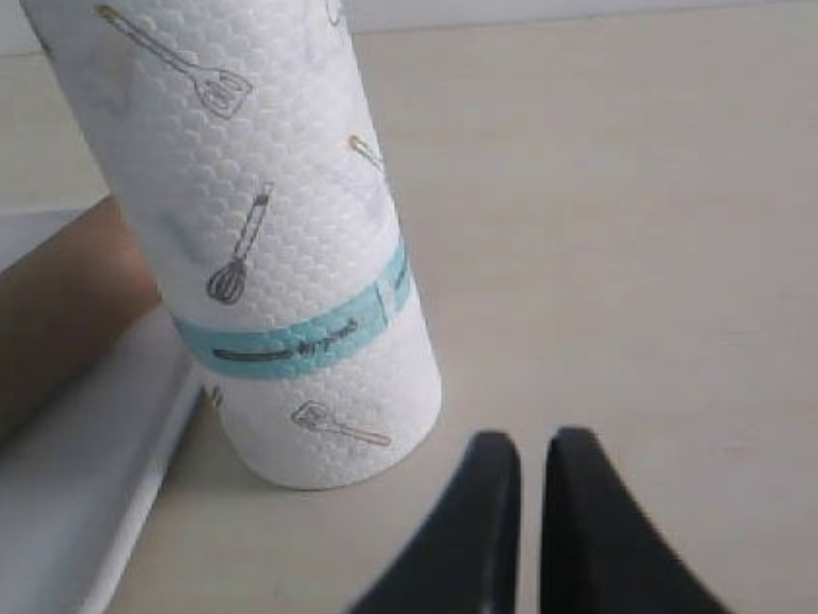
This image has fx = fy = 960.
Tell me the gap between the fingertips and the roll. Use centimetres.
roughly 17.2 cm

Tell me the gap between the fingertips and the tube. Use centimetres.
roughly 32.4 cm

